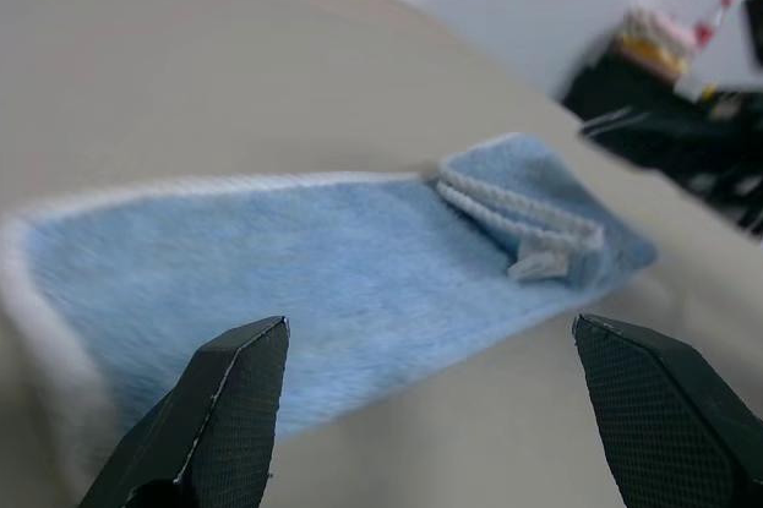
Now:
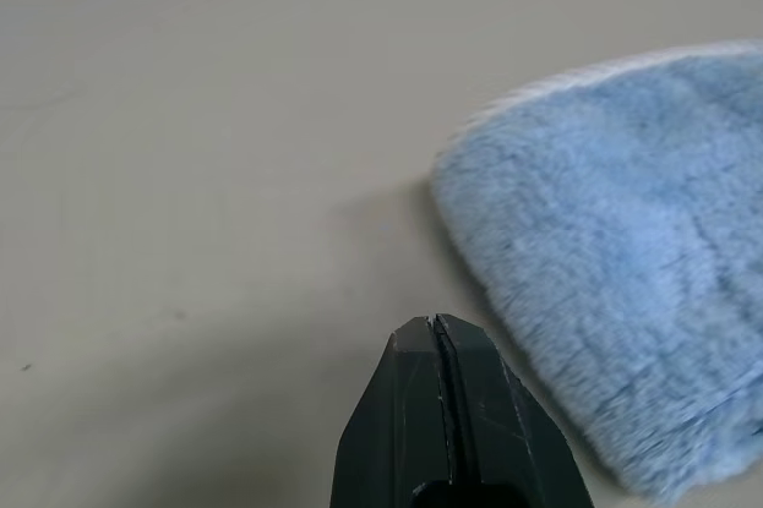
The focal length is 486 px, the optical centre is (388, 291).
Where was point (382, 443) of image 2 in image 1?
on the gripper
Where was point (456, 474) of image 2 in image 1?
on the gripper
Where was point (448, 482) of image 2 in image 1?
on the gripper
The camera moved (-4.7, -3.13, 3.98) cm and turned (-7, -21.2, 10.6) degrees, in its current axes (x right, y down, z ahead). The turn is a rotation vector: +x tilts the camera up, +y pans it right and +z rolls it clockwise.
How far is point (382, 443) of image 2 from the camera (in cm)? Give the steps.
Same point in image 1: it moves with the camera, so can't triangulate
Depth ~ 6.2 cm
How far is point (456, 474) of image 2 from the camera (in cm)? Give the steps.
Same point in image 1: it moves with the camera, so can't triangulate
Depth ~ 6.1 cm
